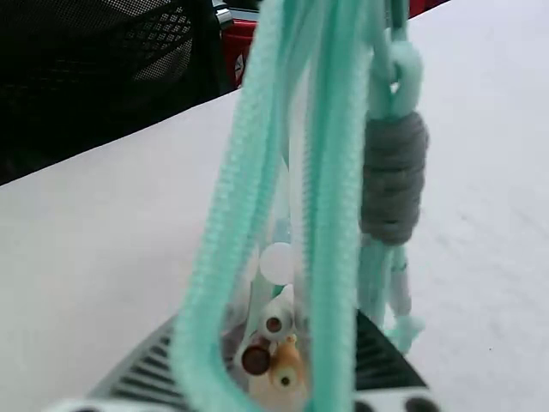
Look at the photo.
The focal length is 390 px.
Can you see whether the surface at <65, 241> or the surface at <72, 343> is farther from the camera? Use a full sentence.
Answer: Of the surface at <65, 241> and the surface at <72, 343>, the one with the larger depth is the surface at <65, 241>.
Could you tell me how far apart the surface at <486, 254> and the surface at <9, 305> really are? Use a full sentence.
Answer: The straight-line distance between the surface at <486, 254> and the surface at <9, 305> is 35.0 cm.
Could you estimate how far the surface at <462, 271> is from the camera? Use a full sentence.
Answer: The camera sees the surface at <462, 271> at a depth of 25.1 cm.
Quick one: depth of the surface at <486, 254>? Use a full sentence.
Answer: From where the picture was taken, the surface at <486, 254> is about 25.5 cm away.
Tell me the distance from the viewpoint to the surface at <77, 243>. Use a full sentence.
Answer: The photo places the surface at <77, 243> at a depth of 32.2 cm.
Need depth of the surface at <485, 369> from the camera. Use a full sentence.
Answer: Looking through the camera, the surface at <485, 369> is about 21.8 cm away.
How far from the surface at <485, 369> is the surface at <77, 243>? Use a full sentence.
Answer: The surface at <77, 243> and the surface at <485, 369> sit about 30.7 cm from each other.
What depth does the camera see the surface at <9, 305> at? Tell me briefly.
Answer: The surface at <9, 305> is at a depth of 30.0 cm.
